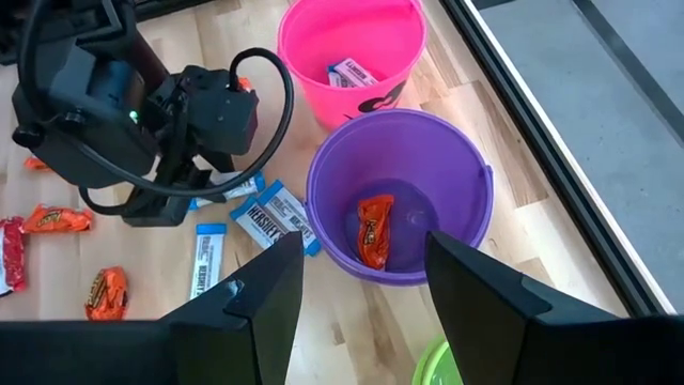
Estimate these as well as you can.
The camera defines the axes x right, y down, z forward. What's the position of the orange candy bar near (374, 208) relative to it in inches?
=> 1.4, 0.7, 14.5
